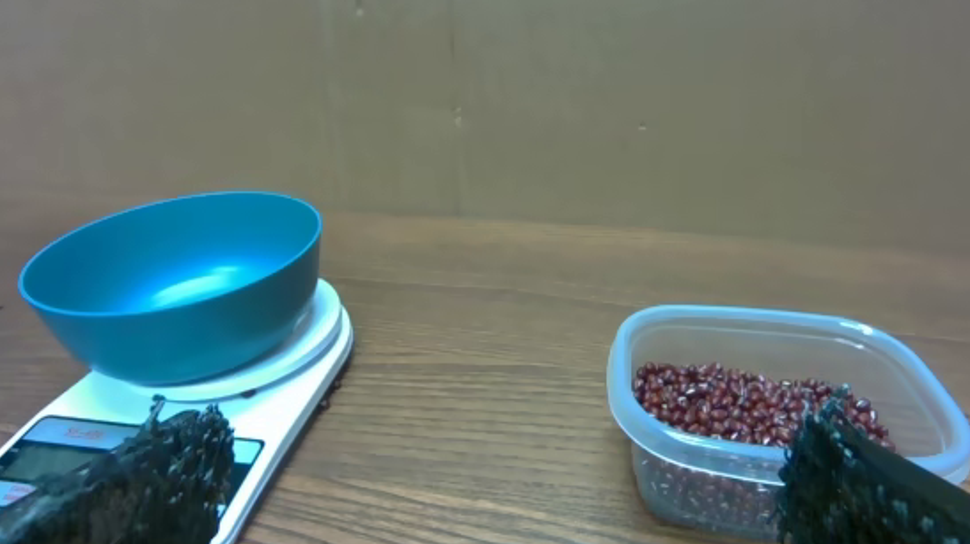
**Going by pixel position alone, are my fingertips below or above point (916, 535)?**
above

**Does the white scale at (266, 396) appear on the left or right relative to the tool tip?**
left

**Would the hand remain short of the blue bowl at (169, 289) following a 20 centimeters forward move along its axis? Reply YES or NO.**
YES

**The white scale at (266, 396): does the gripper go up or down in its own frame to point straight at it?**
down

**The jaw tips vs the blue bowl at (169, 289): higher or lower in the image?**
lower

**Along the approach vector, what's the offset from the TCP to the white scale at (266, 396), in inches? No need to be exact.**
8

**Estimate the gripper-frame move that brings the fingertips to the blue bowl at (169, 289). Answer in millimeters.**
250 left, 139 down and 285 forward

